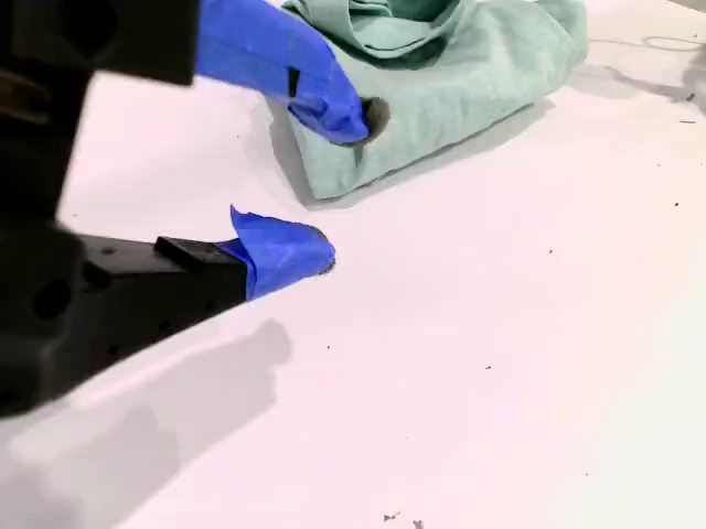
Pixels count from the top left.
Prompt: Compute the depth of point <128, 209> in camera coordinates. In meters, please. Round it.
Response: 0.18 m

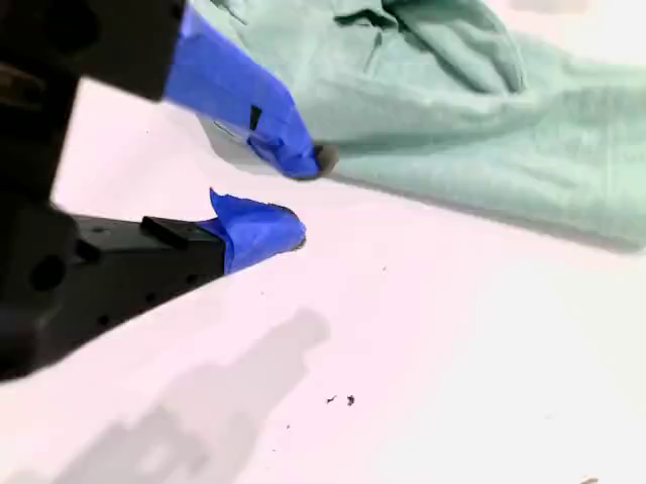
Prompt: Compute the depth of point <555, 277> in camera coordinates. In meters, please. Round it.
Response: 0.18 m

